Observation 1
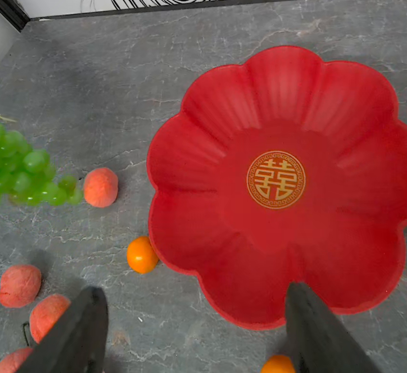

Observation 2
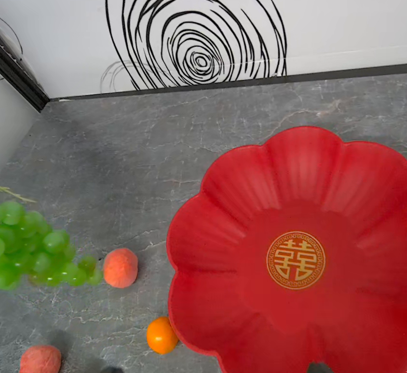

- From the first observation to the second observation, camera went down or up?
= up
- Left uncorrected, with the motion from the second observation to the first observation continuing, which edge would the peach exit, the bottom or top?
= top
